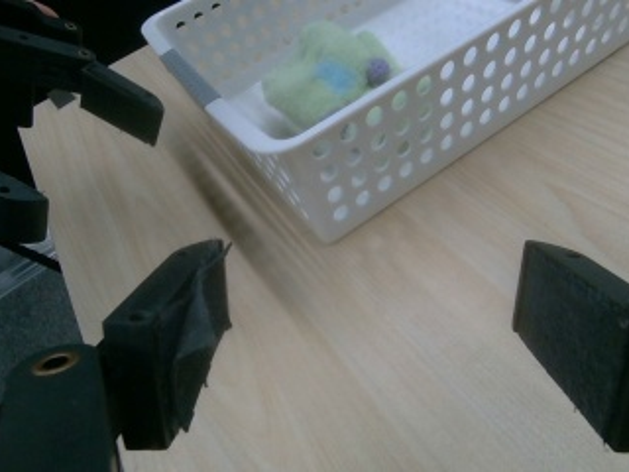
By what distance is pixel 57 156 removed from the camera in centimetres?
38.7

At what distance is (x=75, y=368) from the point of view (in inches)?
2.45

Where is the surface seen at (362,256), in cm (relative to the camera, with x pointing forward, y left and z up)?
(23.6, -2.7, -1.1)

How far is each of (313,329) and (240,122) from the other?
0.106 m

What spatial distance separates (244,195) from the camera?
0.952 feet

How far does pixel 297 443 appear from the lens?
18.5 centimetres

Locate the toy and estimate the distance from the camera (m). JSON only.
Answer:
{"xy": [329, 65], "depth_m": 0.262}

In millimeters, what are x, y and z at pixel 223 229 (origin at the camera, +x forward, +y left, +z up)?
(277, 58, 4)

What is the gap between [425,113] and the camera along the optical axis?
215 millimetres

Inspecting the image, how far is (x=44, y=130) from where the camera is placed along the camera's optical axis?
1.386 ft

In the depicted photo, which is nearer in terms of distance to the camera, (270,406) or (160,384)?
(160,384)

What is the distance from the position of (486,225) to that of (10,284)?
4.537 ft

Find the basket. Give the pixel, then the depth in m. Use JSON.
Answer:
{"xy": [427, 128], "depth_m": 0.225}

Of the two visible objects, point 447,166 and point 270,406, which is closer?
point 270,406

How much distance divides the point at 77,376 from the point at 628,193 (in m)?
0.253

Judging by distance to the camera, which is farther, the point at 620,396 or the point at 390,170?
the point at 390,170

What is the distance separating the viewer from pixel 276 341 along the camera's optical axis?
21.8 cm

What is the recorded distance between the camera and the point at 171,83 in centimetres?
41.3

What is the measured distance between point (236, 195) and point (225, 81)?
0.121m
